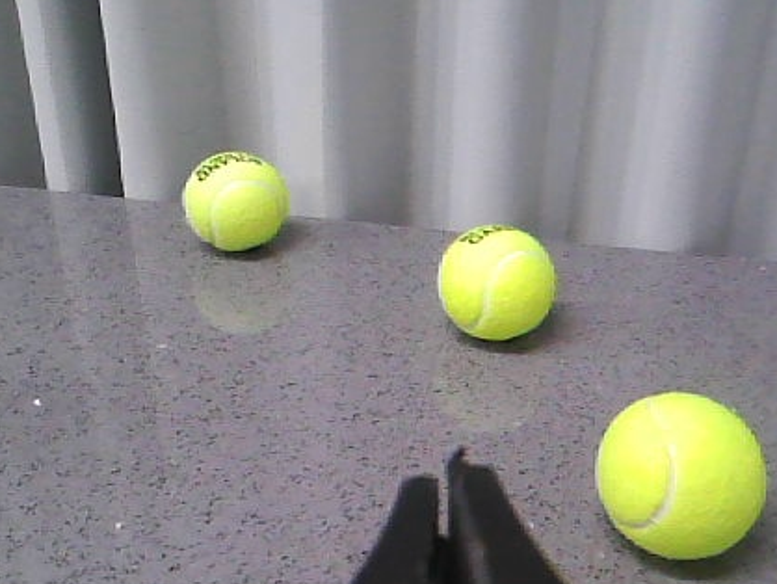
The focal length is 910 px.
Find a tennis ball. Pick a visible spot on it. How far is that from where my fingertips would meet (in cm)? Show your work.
Where the fingertips would meet: pixel (456, 540), depth ≈ 11.7 cm
Tennis ball: pixel (681, 467), depth ≈ 35.1 cm
Ahead = object depth − fingertip depth = 35.1 − 11.7 = 23.4 cm
Right of the fingertips ≈ 9.2 cm
Down from the fingertips ≈ 3.6 cm
Total distance = √(ahead² + right² + down²) = √(23.4² + 9.2² + 3.6²) = 25.4 cm
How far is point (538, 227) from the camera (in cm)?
70.0
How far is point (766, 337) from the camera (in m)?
0.553
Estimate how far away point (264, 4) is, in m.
0.640
